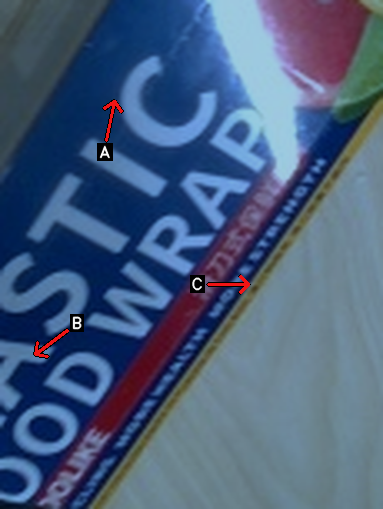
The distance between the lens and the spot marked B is 11.6 cm.
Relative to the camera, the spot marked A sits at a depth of 10.4 cm.
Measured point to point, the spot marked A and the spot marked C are 3.9 cm apart.
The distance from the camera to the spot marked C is 12.3 cm.
